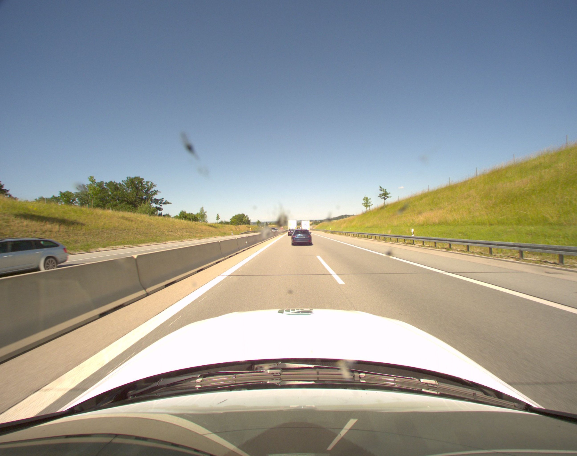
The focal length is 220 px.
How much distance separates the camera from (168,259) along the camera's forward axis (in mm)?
6613

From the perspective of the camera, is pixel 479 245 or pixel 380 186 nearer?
pixel 479 245

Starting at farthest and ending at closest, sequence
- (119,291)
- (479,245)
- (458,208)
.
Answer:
1. (458,208)
2. (479,245)
3. (119,291)

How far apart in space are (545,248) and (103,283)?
541 inches

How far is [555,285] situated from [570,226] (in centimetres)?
769

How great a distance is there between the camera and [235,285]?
19.3 feet

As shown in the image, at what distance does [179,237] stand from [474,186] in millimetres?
41838

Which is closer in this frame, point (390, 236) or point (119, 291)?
point (119, 291)

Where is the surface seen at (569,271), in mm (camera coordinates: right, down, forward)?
(8981, 1430, 6987)

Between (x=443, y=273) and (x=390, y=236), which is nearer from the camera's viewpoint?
(x=443, y=273)

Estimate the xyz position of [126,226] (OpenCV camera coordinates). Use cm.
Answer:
(-2270, 0, 2960)

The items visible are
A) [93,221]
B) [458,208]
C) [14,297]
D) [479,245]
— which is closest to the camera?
[14,297]

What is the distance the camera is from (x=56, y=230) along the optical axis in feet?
66.1

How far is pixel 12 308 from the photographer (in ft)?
9.57

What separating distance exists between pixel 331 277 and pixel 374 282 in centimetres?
127

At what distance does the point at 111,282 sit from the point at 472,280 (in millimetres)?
8922

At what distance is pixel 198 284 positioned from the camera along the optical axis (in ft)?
20.2

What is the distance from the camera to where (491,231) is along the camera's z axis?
1324 cm

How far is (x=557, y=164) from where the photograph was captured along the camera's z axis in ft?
53.5

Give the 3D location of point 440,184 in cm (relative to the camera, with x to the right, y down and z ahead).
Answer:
(2322, -658, 3396)

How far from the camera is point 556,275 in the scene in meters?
6.54

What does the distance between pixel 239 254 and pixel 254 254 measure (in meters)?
1.21

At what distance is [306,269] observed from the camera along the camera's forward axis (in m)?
8.00
